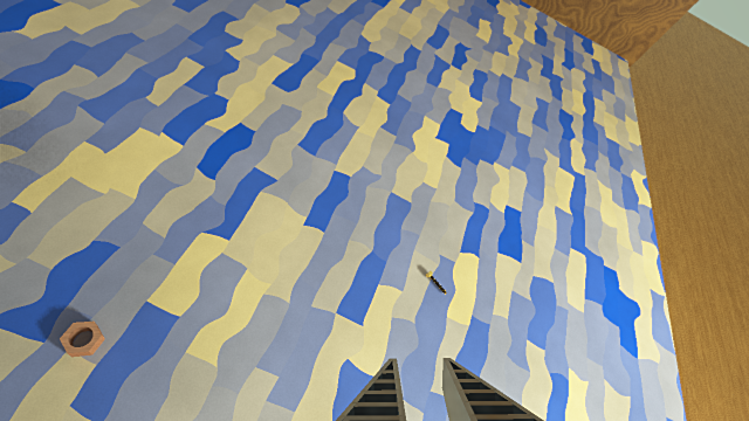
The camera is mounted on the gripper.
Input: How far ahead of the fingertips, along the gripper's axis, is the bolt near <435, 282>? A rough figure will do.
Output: 15 centimetres.
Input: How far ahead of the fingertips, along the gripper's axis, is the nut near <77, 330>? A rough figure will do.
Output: 6 centimetres.
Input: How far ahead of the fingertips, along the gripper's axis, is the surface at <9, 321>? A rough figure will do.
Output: 6 centimetres.
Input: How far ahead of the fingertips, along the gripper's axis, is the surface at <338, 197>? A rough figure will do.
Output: 19 centimetres.
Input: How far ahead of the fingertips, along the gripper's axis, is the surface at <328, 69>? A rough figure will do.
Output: 30 centimetres.
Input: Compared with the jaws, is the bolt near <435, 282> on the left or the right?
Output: Right.
